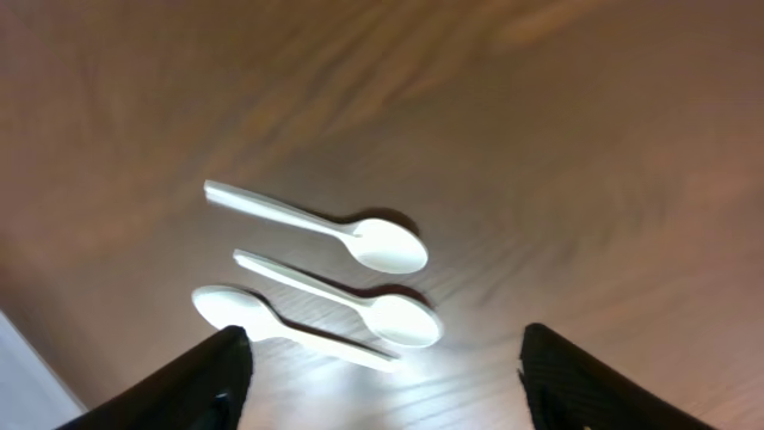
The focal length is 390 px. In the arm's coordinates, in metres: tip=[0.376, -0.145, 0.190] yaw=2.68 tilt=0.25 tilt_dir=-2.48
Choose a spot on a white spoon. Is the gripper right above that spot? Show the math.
White spoon: at (229, 306)
Spot straight below the gripper: (350, 207)
Offset right in the image ≈ -0.095 m
Offset up in the image ≈ -0.077 m
Image right, in the arm's axes = (cos(yaw), sin(yaw)) = (cos(2.68), sin(2.68)) = (-0.895, 0.445)
Image up, in the arm's axes = (-sin(yaw), cos(yaw)) = (-0.445, -0.895)
Move = offset right × image right + offset up × image up = -0.095 × (-0.895, 0.445) + (-0.077) × (-0.445, -0.895) = (0.119, 0.027) m
Target = tip + move = (0.376, -0.145) + (0.119, 0.027) = (0.495, -0.118) m
Length of the move = √(0.119² + 0.027²) = 0.122 m
Lined up (within 0.02 m)? 0.122 ≥ 0.02, so no
